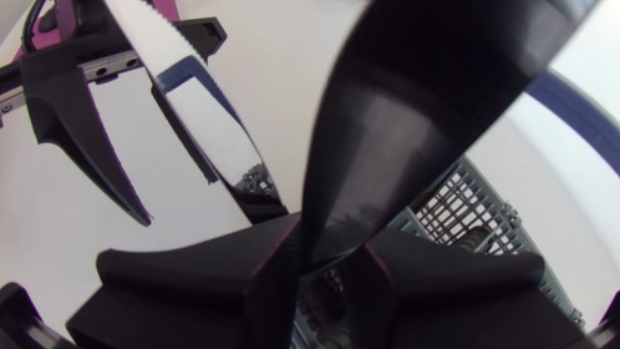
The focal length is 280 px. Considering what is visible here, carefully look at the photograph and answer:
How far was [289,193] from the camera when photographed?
0.872ft

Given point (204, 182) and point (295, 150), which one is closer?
point (204, 182)

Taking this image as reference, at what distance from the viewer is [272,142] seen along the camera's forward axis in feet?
0.977

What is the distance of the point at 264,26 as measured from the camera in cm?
45.5

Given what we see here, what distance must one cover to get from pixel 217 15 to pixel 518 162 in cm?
61.4

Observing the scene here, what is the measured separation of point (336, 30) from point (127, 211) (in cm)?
52.7

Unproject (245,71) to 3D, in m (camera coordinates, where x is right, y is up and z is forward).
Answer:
(-0.089, 0.138, 0.361)

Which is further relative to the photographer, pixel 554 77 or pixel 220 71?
pixel 220 71

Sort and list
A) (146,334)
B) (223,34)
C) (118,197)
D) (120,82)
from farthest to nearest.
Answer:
(120,82)
(223,34)
(118,197)
(146,334)

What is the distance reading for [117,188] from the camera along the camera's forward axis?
101mm

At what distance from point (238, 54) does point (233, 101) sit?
11.1cm

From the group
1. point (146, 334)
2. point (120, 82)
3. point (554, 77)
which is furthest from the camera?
point (120, 82)

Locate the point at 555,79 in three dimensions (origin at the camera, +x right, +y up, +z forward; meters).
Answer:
(0.070, 0.025, 0.054)

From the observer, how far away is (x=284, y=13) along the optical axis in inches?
20.17

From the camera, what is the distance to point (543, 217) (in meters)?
0.335

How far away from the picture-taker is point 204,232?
223mm

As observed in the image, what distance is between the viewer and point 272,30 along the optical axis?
1.485 ft

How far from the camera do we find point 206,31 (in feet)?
0.529

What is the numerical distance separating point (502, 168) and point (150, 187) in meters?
0.475

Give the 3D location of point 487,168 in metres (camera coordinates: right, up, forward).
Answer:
(0.266, 0.002, 0.367)

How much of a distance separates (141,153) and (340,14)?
21.36 inches

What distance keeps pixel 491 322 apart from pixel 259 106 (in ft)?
1.059
